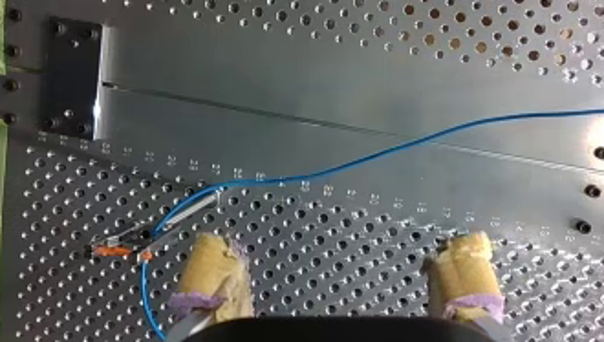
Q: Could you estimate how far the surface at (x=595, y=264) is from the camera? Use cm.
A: 43.3 centimetres.
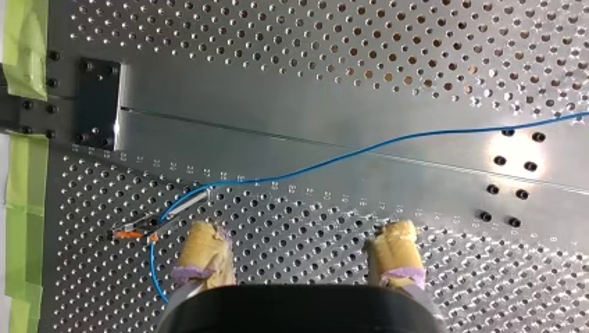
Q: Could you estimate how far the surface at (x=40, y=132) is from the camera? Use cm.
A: 49.2 centimetres.
